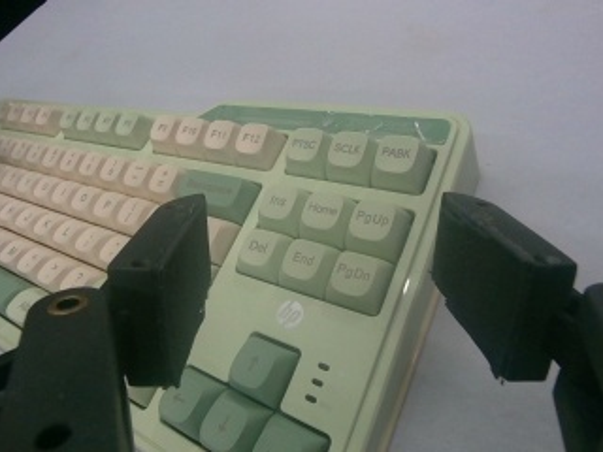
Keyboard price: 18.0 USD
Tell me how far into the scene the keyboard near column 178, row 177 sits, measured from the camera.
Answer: around 0.183 m
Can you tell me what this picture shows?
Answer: A green and cream HP keyboard lies on a pale surface, with two black gripper fingers in front of it.
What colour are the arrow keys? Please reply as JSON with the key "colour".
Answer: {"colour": "green"}
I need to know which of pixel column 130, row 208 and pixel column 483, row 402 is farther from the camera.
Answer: pixel column 130, row 208
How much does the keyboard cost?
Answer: 18.0 USD
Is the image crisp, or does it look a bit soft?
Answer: A bit soft and hazy
